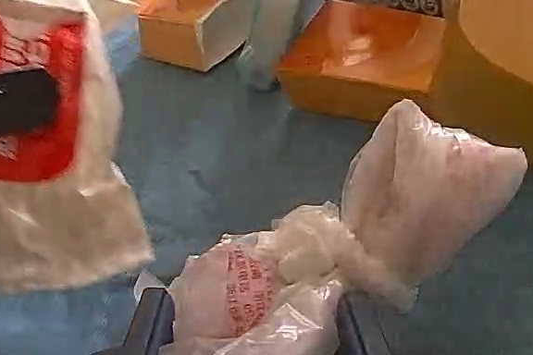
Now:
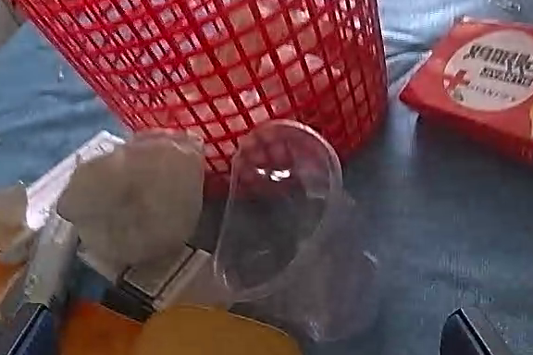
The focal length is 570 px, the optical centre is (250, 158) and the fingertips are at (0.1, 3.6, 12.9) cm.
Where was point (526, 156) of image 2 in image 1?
out of view
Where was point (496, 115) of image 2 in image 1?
out of view
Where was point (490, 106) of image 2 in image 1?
out of view
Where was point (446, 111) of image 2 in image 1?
out of view
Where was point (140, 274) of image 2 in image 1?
out of view
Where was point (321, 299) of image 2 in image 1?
out of view
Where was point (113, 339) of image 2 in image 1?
[379, 31]
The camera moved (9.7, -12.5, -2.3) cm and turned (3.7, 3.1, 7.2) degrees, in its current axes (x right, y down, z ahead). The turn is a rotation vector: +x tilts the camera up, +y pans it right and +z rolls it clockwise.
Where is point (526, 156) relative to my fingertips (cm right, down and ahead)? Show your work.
In image 1: out of view, so can't triangulate
Depth ≈ 24.3 cm
Right of the camera ≈ 12.9 cm
Down from the camera ≈ -0.1 cm
From the fingertips = (right, down, depth) − fingertips = (12.9, -0.1, 24.3) − (0.1, 3.6, 12.9) = (12.8, -3.7, 11.4) cm
If I closed now, would that point be between the fingertips? no
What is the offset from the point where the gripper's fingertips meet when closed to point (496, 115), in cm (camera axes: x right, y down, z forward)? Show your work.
In image 1: out of view, so can't triangulate
Depth ≈ 25.6 cm
Right of the camera ≈ 11.8 cm
Down from the camera ≈ -2.1 cm
From the fingertips = (right, down, depth) − fingertips = (11.8, -2.1, 25.6) − (0.1, 3.6, 12.9) = (11.7, -5.7, 12.7) cm
If I closed now, would that point be between the fingertips? no
